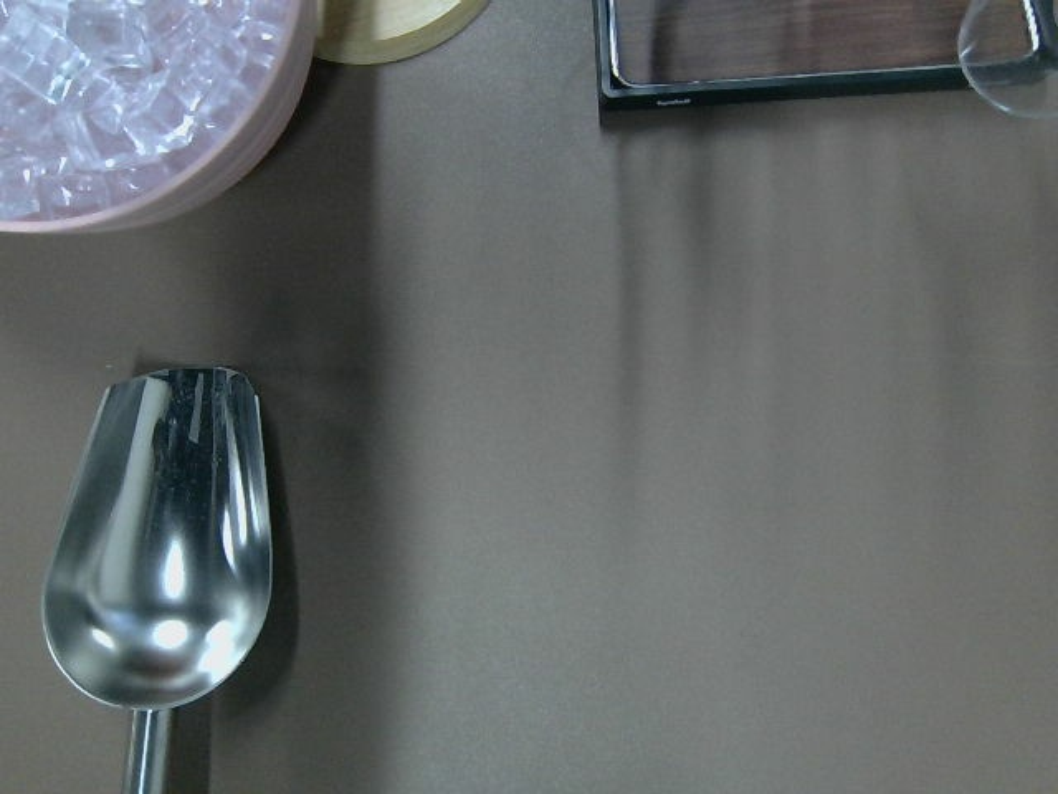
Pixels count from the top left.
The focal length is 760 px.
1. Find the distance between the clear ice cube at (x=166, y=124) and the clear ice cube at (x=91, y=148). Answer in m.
0.030 metres.
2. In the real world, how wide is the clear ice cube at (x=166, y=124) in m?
0.025 metres.
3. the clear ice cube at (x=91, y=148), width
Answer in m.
0.027 metres.
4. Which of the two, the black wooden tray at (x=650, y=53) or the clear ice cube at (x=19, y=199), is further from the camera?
The black wooden tray.
